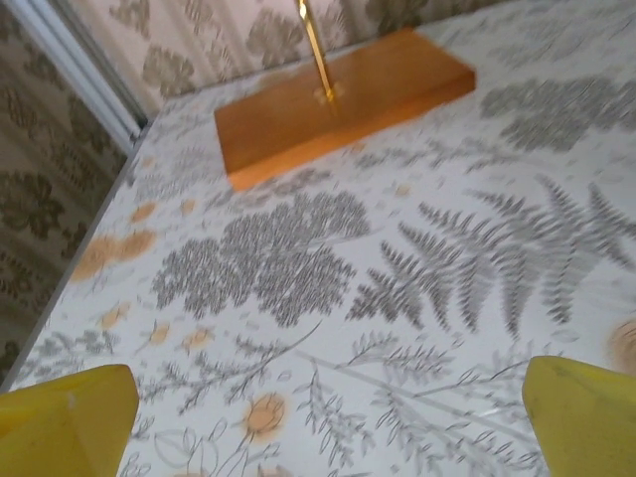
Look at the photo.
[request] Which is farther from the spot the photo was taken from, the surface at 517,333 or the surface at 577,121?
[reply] surface at 577,121
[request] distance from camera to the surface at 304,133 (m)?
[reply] 0.310
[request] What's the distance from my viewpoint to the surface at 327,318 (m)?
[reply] 0.214
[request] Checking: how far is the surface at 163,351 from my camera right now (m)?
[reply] 0.231
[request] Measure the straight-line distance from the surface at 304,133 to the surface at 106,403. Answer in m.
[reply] 0.259
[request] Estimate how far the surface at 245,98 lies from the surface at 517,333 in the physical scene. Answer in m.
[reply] 0.317
